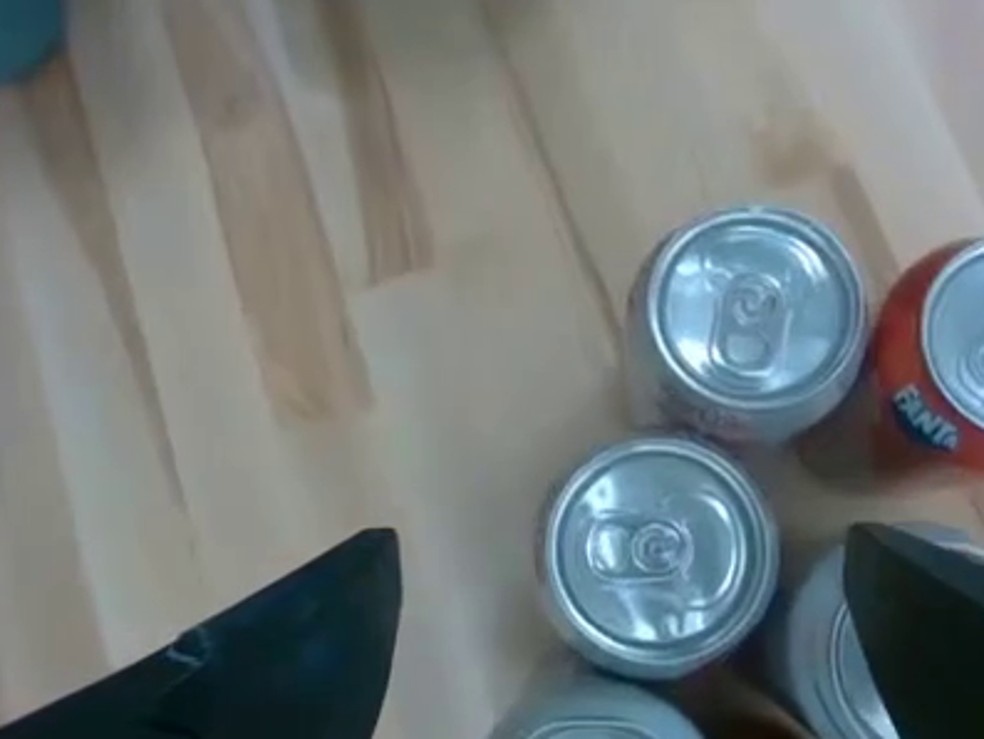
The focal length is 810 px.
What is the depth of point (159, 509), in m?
0.326
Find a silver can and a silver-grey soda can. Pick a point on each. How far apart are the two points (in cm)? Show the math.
Silver can: at (658, 531), depth ≈ 19.7 cm
Silver-grey soda can: at (747, 303), depth ≈ 20.4 cm
Offset across the image ≈ 6.1 cm
Depth offset = 20.4 − 19.7 = 0.7 cm
Total distance = √(offset across the image² + depth offset²) = √(6.1² + 0.7²) = 6.1 cm
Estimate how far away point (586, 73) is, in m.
0.349
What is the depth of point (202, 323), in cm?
33.8
